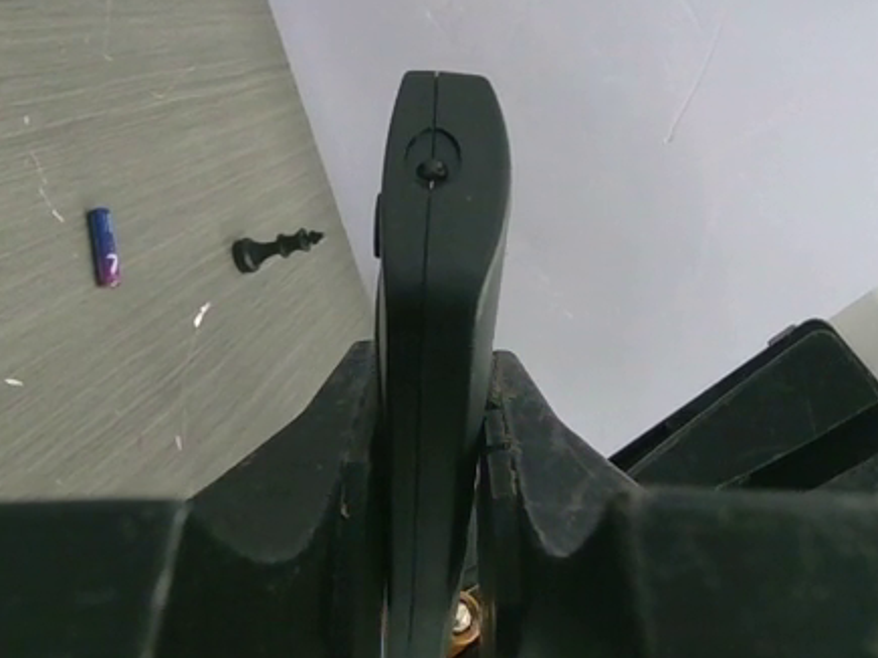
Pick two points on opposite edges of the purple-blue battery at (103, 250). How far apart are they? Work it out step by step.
Physical span ≈ 4.3 cm
Opposite edges: (97, 209), (110, 286)
Apparent span = √((110 − 97)² + (286 − 209)²) = 78 px
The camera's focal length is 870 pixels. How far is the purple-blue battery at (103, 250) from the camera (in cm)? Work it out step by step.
Distance = focal length × physical span ÷ apparent span = 870 × 4.3 ÷ 78 = 48.0 cm
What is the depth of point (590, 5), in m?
0.767
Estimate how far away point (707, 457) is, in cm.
20.7
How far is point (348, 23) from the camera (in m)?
0.799
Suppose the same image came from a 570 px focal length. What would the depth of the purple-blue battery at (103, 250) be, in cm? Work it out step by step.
Distance = focal length × physical span ÷ apparent span = 570 × 4.3 ÷ 78 = 31.4 cm
